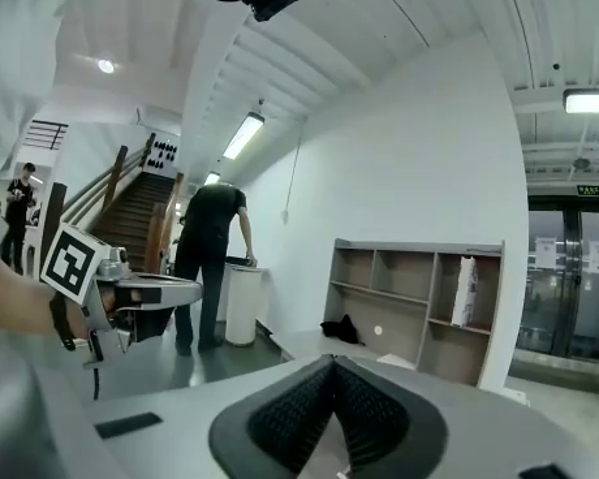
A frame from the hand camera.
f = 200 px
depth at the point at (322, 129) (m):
1.93
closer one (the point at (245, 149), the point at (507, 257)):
point at (507, 257)
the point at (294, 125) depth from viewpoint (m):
2.54
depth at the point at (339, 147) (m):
1.62
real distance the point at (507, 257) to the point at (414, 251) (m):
0.40
